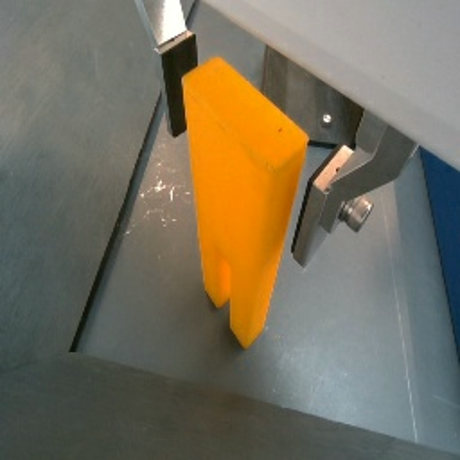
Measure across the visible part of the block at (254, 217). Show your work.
Actual size ≈ 13.0 cm
Edges: (241, 77), (265, 320)
Apparent size = √((265 − 241)² + (320 − 77)²) = 244 px
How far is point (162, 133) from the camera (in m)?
0.317
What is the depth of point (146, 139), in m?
0.313
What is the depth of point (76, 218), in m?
0.231
